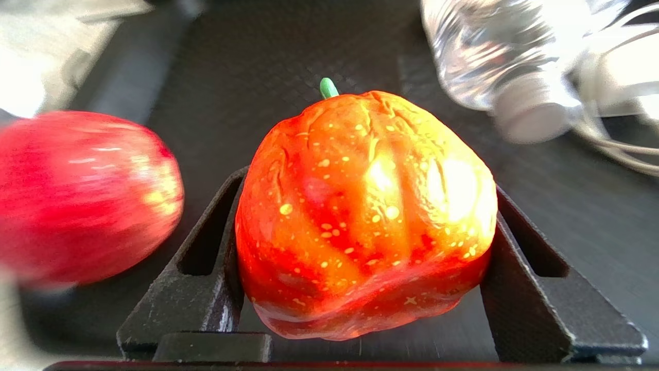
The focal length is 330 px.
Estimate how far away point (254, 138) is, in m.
0.221
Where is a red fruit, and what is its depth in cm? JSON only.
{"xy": [92, 186], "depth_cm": 13.5}
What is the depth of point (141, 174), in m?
0.149
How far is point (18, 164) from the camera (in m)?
0.129
